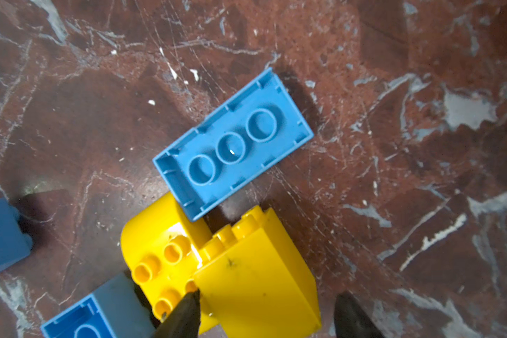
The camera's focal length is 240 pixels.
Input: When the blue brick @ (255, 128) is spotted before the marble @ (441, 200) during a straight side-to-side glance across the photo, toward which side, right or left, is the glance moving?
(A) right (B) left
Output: (A) right
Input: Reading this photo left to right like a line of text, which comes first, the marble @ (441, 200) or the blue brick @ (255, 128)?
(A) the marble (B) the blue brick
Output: (B) the blue brick
